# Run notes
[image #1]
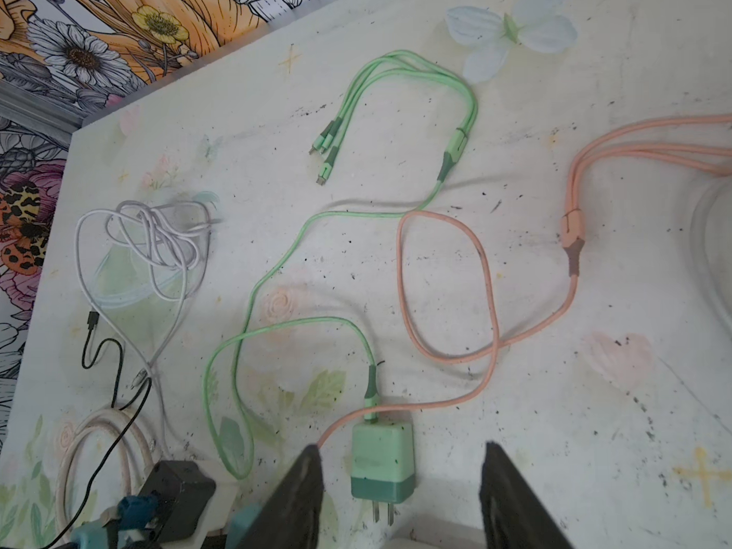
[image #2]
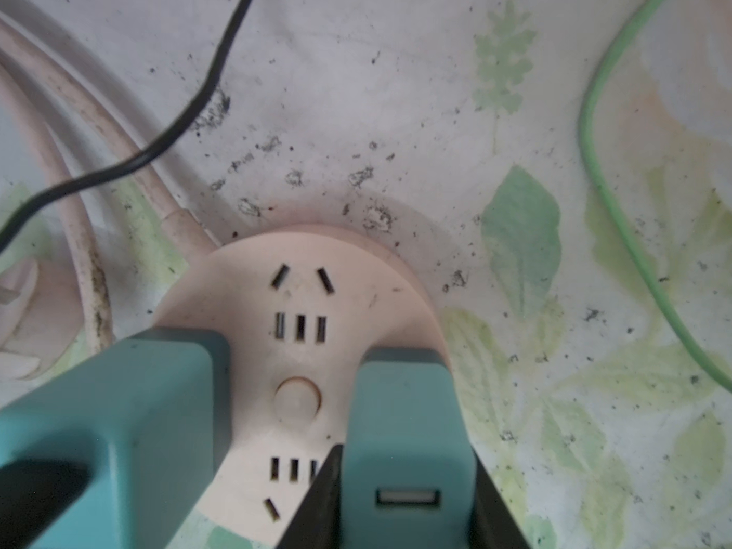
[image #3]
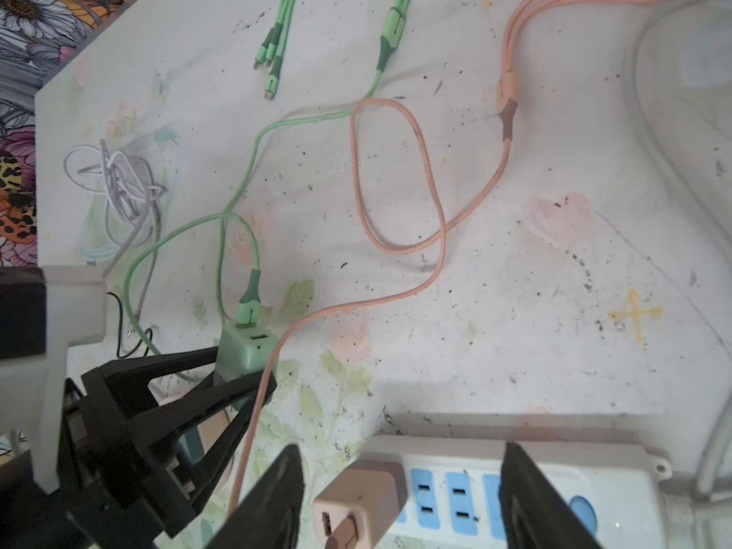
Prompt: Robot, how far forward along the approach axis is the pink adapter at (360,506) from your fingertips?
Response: 5.5 cm.

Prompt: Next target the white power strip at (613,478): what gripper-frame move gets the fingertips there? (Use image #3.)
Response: Right 10.8 cm, down 8.0 cm and forward 4.8 cm.

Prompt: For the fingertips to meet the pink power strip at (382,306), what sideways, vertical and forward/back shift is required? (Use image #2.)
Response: Left 0.4 cm, up 2.8 cm and forward 2.9 cm.

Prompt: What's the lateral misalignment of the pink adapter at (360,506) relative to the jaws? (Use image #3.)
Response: Left 2.1 cm.

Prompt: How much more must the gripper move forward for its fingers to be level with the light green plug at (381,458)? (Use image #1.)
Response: 9.8 cm.

